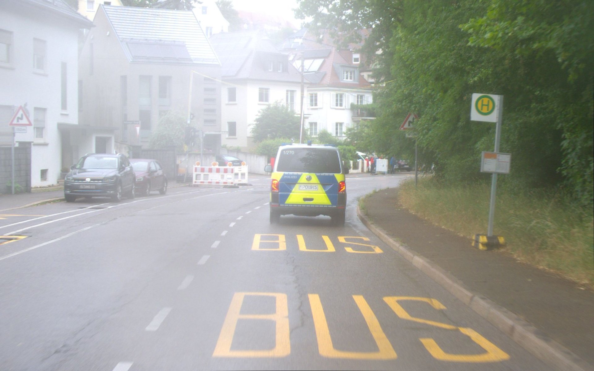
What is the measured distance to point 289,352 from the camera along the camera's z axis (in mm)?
8633

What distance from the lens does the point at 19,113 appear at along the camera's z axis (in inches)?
1662

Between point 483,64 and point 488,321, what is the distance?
11222 mm

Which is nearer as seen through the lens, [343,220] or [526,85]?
[526,85]

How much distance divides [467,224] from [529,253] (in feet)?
17.7

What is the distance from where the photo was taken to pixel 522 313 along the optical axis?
394 inches

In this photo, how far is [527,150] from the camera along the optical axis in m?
20.6

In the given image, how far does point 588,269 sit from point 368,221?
14.0 meters

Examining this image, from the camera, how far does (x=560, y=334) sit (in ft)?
29.0

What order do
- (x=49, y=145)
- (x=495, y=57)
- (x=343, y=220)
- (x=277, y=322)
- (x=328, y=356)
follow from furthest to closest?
(x=49, y=145)
(x=343, y=220)
(x=495, y=57)
(x=277, y=322)
(x=328, y=356)

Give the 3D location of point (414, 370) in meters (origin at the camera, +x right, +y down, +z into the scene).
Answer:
(0.90, 1.41, 8.00)

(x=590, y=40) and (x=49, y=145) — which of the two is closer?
(x=590, y=40)

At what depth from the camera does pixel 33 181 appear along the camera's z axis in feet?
127

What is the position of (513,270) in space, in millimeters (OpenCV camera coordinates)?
(2915, 1178, 14162)

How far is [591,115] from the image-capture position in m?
18.2

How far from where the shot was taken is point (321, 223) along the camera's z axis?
24527mm

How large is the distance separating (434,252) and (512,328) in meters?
7.47

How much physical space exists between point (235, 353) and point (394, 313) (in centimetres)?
319

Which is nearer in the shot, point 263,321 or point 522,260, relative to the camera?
point 263,321

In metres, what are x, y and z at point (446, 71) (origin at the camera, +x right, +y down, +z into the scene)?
(3.65, -2.63, 25.57)

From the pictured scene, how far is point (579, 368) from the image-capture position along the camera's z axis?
7458 millimetres

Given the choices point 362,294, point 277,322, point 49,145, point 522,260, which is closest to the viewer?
point 277,322

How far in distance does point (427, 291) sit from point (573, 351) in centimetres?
484
